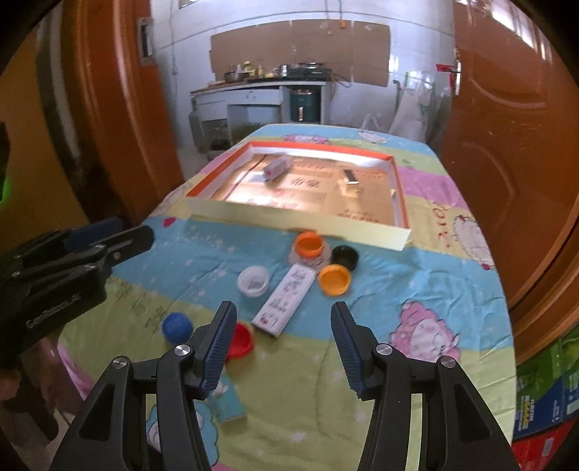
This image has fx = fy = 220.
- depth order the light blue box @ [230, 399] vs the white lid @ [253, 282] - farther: white lid
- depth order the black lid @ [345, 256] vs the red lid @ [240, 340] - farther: black lid
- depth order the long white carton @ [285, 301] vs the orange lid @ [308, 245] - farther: orange lid
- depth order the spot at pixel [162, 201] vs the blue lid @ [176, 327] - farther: spot at pixel [162, 201]
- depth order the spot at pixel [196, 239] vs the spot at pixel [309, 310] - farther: spot at pixel [196, 239]
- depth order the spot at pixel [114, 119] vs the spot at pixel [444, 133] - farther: spot at pixel [444, 133]
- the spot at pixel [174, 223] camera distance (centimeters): 30.0
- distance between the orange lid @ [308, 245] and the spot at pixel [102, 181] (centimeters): 32.6
